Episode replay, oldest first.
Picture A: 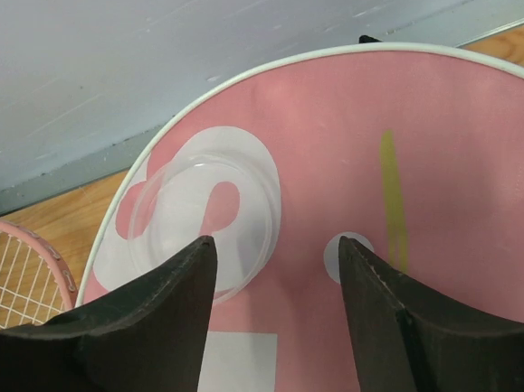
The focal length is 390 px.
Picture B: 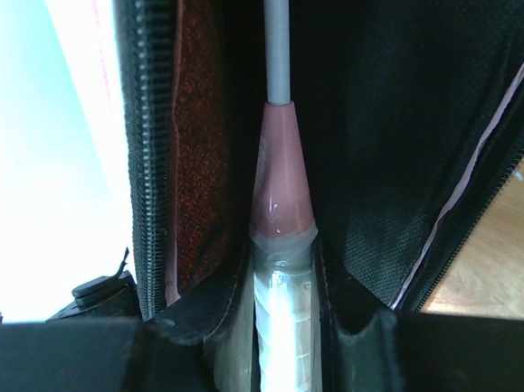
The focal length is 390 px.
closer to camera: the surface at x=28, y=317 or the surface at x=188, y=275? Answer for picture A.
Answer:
the surface at x=188, y=275
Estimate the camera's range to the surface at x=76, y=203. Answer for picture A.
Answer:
around 25.7 cm
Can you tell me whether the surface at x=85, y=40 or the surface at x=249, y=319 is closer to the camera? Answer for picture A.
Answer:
the surface at x=249, y=319
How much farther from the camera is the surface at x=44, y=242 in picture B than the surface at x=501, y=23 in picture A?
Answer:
50.8 cm
